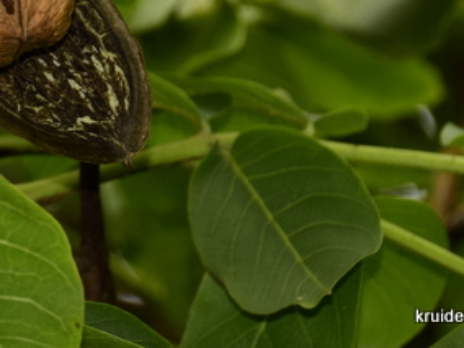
Question: Estimate the distance from the camera to the brown walnut shell.
Answer: 12.0 inches

